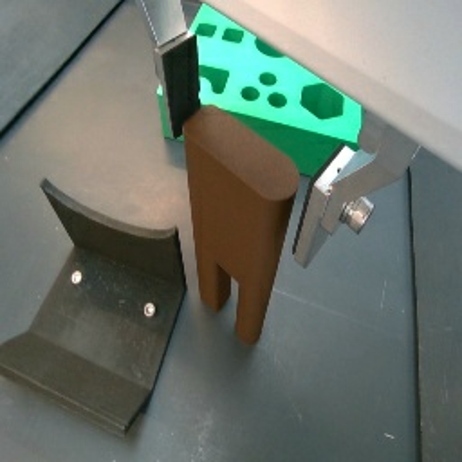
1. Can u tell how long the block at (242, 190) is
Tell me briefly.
Roughly 5.5 inches.
